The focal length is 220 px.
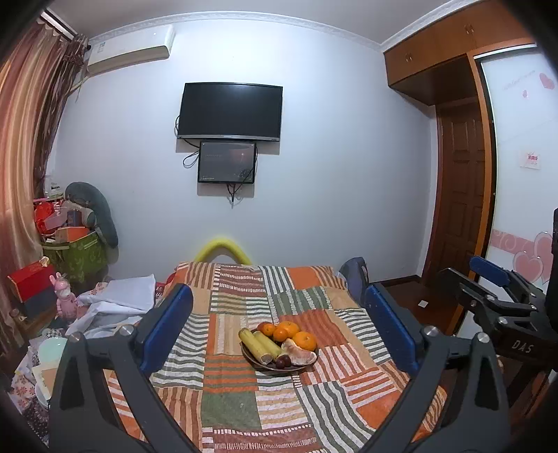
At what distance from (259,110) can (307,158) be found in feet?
1.661

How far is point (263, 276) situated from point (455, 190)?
2003mm

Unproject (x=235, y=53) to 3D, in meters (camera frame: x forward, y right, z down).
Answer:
(1.269, -0.353, -1.358)

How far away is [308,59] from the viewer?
139.3 centimetres

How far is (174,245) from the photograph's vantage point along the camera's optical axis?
1477mm

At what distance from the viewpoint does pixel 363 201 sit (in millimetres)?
1741

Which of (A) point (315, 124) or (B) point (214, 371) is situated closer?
(B) point (214, 371)

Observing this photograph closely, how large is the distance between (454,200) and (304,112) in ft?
5.443

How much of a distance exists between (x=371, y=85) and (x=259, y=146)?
1.240m

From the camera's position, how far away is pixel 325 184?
163.8 cm

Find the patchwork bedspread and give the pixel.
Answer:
[230,411]

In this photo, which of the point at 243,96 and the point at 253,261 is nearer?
the point at 243,96

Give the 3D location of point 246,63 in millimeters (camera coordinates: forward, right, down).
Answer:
(1311, -257, -1254)

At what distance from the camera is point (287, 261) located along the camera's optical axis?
170.2 centimetres

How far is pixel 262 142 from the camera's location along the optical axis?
1473 millimetres

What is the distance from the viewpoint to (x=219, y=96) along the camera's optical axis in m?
1.269

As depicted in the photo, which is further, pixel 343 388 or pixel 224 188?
pixel 224 188

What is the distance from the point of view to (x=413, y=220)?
192.5 centimetres
